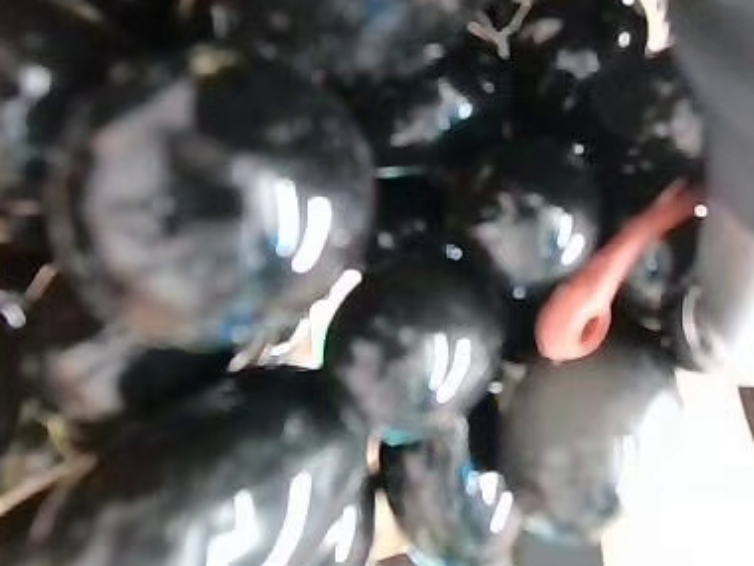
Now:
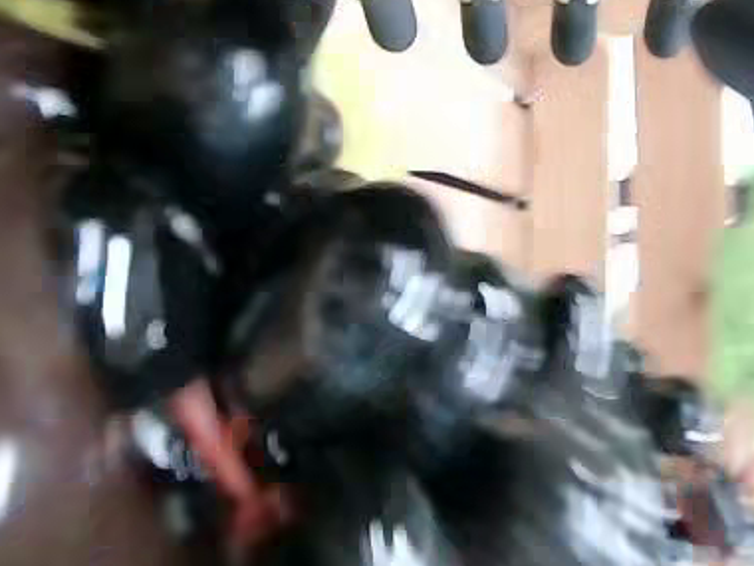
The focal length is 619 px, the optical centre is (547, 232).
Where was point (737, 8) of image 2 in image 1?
on the gripper
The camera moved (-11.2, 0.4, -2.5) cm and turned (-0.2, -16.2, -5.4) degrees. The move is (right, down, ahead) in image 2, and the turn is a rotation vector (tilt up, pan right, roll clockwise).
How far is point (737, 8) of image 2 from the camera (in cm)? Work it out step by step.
In image 1: it moves with the camera, so can't triangulate
Depth by eye ~ 6.2 cm
